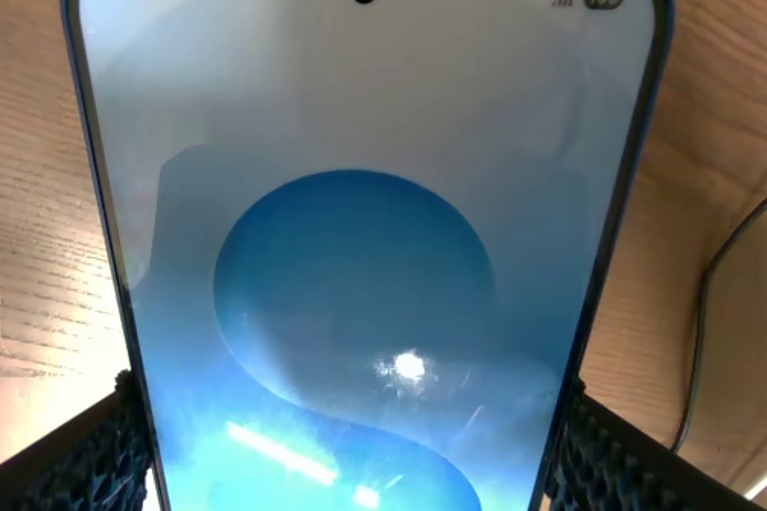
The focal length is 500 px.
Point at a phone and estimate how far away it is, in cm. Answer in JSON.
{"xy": [365, 128], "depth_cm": 6.9}
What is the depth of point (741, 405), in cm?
37.1
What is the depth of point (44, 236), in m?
0.22
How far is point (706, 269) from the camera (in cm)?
31.6
